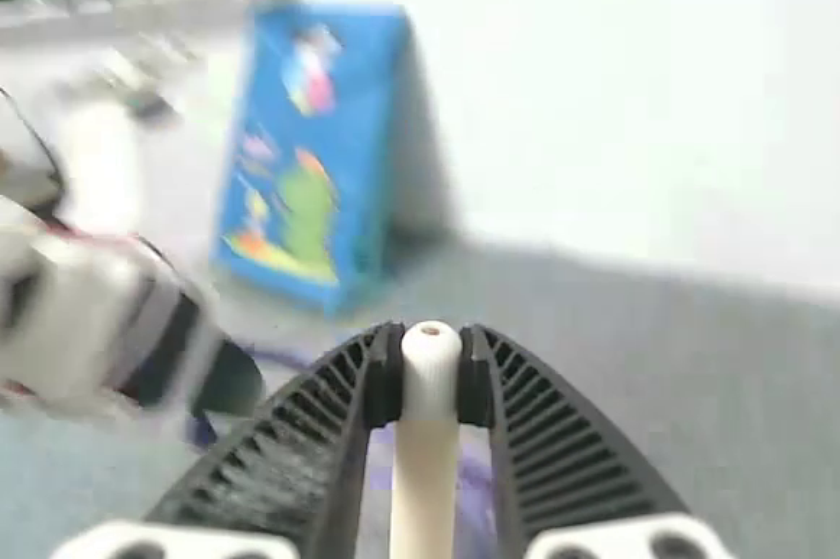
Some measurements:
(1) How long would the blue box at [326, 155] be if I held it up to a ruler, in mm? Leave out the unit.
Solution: 274
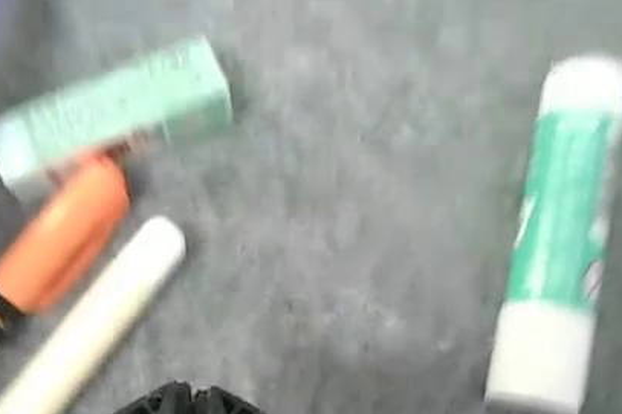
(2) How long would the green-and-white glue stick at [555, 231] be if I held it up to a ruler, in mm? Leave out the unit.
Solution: 85
